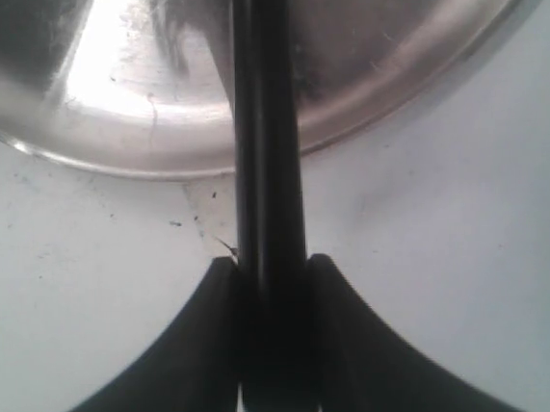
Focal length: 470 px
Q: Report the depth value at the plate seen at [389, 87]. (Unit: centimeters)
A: 16.0
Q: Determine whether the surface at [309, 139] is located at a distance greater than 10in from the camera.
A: No.
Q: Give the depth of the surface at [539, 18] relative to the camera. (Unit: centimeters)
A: 15.8
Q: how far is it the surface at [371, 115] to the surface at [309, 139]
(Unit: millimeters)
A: 22
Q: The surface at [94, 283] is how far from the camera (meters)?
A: 0.183
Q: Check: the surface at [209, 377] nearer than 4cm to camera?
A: No.
